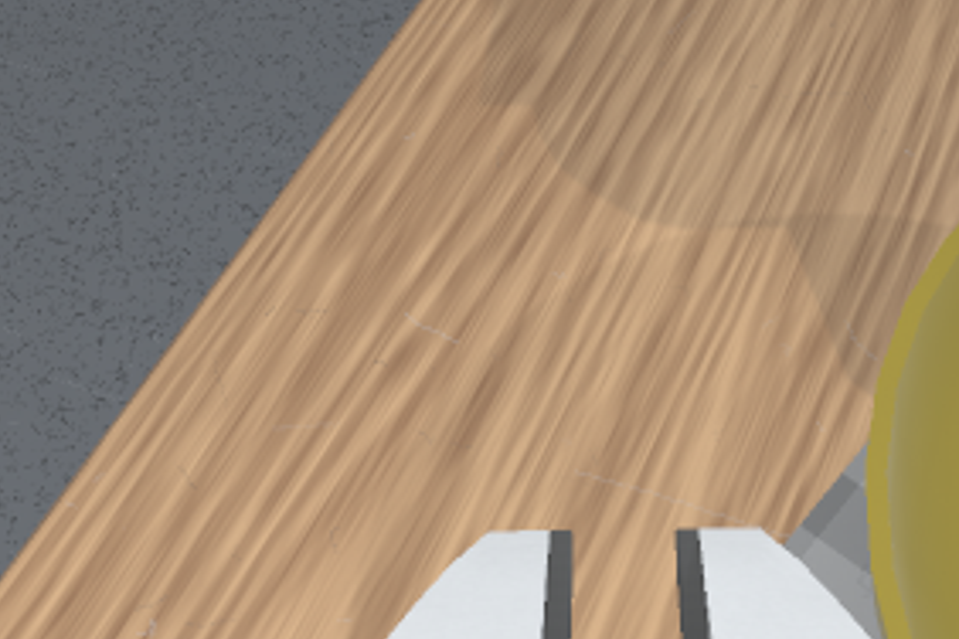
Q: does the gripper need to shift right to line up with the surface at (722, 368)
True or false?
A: true
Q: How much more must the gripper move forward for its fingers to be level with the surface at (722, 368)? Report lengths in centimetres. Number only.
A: 14.9
